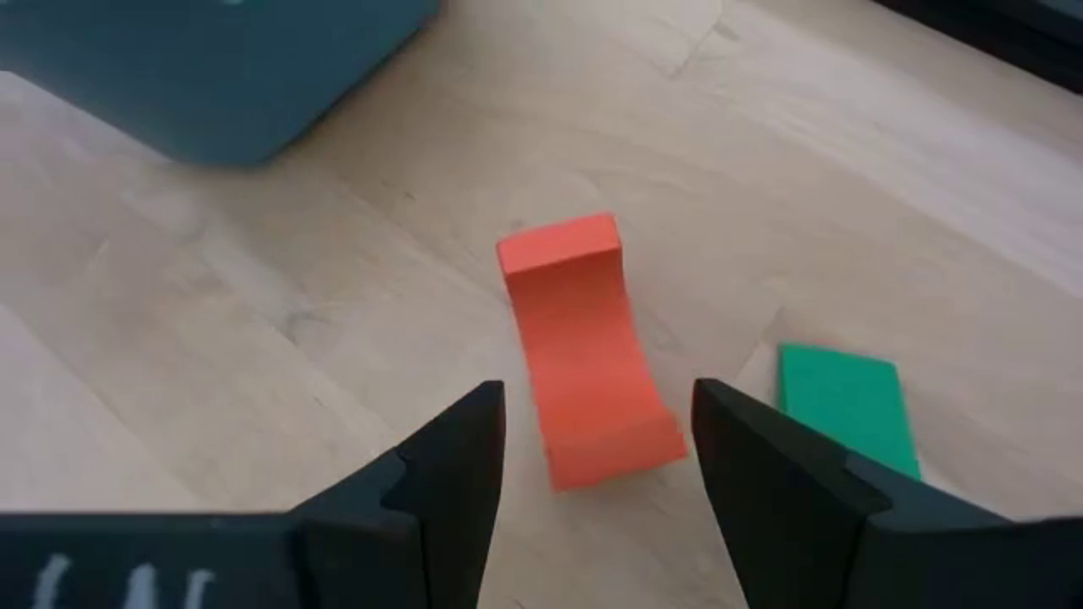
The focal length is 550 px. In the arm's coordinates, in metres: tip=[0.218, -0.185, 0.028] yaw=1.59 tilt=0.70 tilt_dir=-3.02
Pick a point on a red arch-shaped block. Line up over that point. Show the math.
Red arch-shaped block: at (582, 345)
Going straight down, the gripper lands at: (595, 415)
Error right in the image ~ -0.003 m
Error up in the image ~ 0.018 m
Image right, in the arm's axes = (cos(yaw), sin(yaw)) = (cos(1.59), sin(1.59)) = (-0.019, 1.000)
Image up, in the arm's axes = (-sin(yaw), cos(yaw)) = (-1.000, -0.019)
Move = error right * image right + error up * image up = -0.003 * (-0.019, 1.000) + 0.018 * (-1.000, -0.019) = (-0.018, -0.003) m
New position = tip + move = (0.218, -0.185) + (-0.018, -0.003) = (0.200, -0.188) m
Length of the move = sqrt((-0.018)**2 + (-0.003)**2) = 0.018 m
Lined up to begin with (within 0.02 m)? 0.018 < 0.02, so yes
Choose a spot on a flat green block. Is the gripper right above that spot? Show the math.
Flat green block: at (848, 406)
Going straight down, the gripper lands at: (595, 415)
Error right in the image ~ 0.062 m
Error up in the image ~ 0.003 m
Image right, in the arm's axes = (cos(yaw), sin(yaw)) = (cos(1.59), sin(1.59)) = (-0.019, 1.000)
Image up, in the arm's axes = (-sin(yaw), cos(yaw)) = (-1.000, -0.019)
Move = error right * image right + error up * image up = 0.062 * (-0.019, 1.000) + 0.003 * (-1.000, -0.019) = (-0.004, 0.062) m
New position = tip + move = (0.218, -0.185) + (-0.004, 0.062) = (0.214, -0.123) m
Length of the move = sqrt((-0.004)**2 + 0.062**2) = 0.062 m
Lined up (within 0.02 m)? 0.062 >= 0.02, so no
